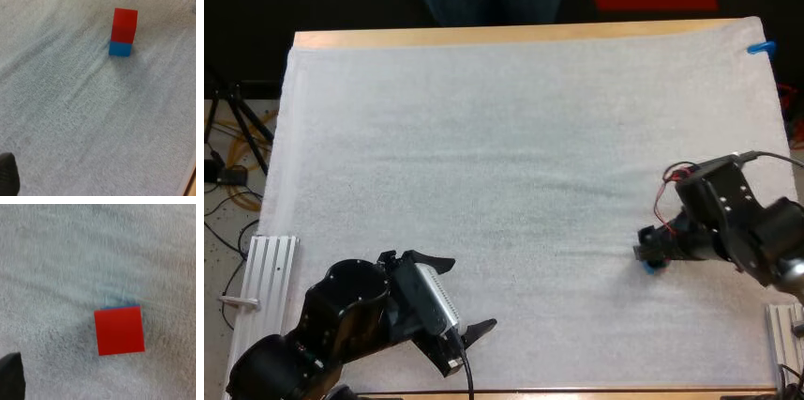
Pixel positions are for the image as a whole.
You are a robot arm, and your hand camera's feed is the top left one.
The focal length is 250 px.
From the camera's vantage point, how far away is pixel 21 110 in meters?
0.399

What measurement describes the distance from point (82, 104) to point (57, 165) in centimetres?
10.6

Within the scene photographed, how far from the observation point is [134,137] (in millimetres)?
380

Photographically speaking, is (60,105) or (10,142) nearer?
(10,142)

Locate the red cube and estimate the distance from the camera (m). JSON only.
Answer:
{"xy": [125, 25], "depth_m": 0.410}

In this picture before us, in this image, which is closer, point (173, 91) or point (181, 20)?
point (173, 91)

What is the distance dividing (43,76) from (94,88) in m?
0.093

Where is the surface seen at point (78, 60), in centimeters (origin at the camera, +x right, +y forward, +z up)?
(-3.5, 45.5, 6.9)

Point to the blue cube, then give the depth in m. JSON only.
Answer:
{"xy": [120, 48], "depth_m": 0.449}

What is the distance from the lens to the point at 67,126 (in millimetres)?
387

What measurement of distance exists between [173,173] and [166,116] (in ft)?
0.300

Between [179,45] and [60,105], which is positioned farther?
[179,45]

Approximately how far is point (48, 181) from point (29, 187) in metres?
0.025

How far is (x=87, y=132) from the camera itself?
1.253 feet

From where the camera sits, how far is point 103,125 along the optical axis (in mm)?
389

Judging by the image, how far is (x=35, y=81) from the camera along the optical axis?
42.9cm

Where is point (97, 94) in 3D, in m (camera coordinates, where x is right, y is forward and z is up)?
(-0.001, 0.419, 0.007)

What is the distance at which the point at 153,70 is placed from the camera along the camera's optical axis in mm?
448

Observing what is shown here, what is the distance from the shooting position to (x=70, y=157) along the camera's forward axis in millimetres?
361
